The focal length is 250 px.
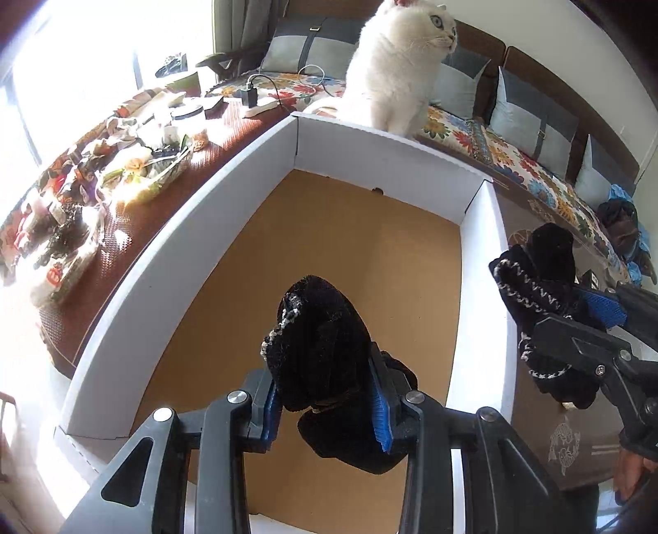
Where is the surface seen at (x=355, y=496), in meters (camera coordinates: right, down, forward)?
(0.031, 0.196, 0.173)

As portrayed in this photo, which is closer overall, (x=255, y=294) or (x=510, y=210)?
(x=255, y=294)

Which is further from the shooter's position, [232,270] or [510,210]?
[510,210]

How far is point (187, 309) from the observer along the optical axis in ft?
0.817

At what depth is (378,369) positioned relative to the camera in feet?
0.307

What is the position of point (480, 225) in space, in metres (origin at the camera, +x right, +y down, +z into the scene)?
(0.205, -0.077, 0.274)

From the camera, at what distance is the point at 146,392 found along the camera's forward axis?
19.9cm

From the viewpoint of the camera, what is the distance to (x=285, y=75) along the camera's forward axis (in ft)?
3.218

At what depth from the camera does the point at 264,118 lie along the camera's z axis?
2.134 ft

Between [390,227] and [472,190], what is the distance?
14.6 centimetres

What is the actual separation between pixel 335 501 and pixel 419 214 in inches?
15.23

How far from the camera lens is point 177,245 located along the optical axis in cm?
19.7

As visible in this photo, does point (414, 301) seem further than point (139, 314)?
Yes

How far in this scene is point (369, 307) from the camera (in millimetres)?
273

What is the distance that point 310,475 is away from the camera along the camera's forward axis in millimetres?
181

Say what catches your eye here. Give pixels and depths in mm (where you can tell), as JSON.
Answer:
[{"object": "white box", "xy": [164, 263], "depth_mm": 186}, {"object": "cat", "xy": [394, 69]}]

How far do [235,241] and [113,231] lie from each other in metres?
0.350

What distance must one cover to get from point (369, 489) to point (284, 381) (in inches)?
7.67
